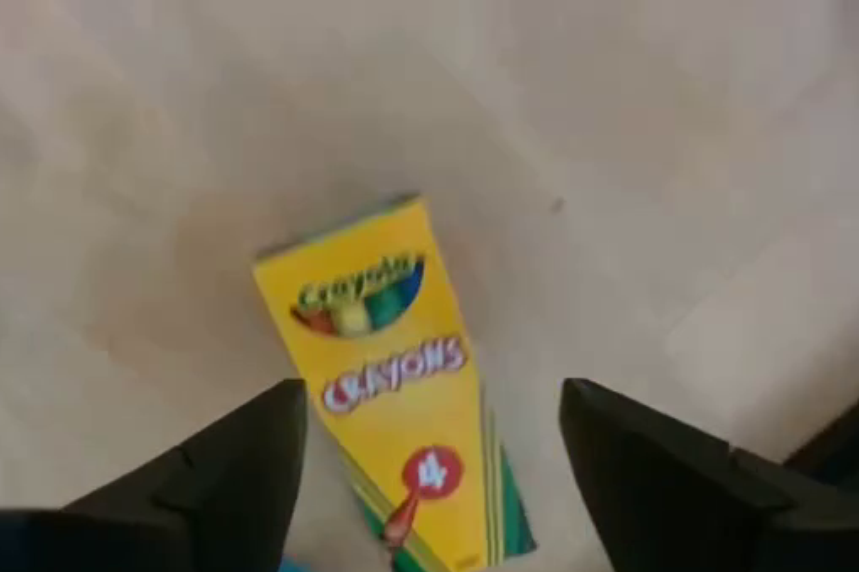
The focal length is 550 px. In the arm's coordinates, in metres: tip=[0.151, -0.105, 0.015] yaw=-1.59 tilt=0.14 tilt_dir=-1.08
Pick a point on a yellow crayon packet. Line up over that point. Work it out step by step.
Yellow crayon packet: at (395, 397)
Where the gripper would land: (417, 364)
Error right in the image ≈ -0.006 m
Error up in the image ≈ -0.008 m
Image right, in the arm's axes = (cos(yaw), sin(yaw)) = (cos(-1.59), sin(-1.59)) = (-0.019, -1.000)
Image up, in the arm's axes = (-sin(yaw), cos(yaw)) = (1.000, -0.019)
Move = error right × image right + error up × image up = -0.006 × (-0.019, -1.000) + (-0.008) × (1.000, -0.019) = (-0.008, 0.006) m
Target = tip + move = (0.151, -0.105) + (-0.008, 0.006) = (0.143, -0.099) m
Distance to move = √((-0.008)² + 0.006²) = 0.010 m
Lined up before the move (within 0.02 m)? 0.010 < 0.02, so yes
